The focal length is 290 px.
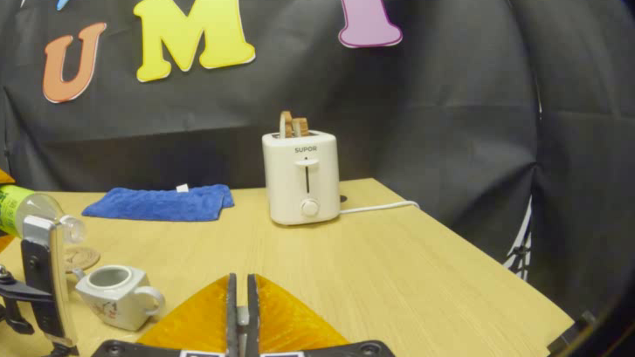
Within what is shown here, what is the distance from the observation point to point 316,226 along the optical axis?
1.559 ft

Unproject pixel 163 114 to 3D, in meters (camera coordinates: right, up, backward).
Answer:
(-0.402, 0.191, -0.635)

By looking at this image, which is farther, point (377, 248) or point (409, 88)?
point (409, 88)

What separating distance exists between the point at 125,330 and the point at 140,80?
2.381 feet

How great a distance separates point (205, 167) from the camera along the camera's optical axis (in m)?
0.677

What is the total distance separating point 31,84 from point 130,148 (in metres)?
0.624

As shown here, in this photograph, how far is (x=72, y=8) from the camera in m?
0.529

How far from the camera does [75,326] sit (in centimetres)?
16.1

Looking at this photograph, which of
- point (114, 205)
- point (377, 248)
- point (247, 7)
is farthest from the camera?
point (247, 7)

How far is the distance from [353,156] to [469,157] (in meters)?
0.307

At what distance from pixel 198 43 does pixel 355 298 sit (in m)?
0.724

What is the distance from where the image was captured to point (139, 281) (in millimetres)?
192

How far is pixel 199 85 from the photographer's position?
24.54 inches

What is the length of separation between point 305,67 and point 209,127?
0.294 meters

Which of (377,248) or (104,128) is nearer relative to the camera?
(377,248)

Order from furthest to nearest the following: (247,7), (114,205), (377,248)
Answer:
(247,7), (114,205), (377,248)

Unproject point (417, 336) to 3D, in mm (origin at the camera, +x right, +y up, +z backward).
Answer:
(98, -156, -196)

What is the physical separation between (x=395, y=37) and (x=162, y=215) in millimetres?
695

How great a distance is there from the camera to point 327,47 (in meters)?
0.589

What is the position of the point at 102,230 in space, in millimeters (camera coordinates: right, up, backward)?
(-400, -128, -407)

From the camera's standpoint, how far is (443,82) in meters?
0.596

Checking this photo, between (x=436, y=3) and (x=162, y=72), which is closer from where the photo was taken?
(x=436, y=3)

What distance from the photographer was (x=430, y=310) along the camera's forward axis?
0.230 metres
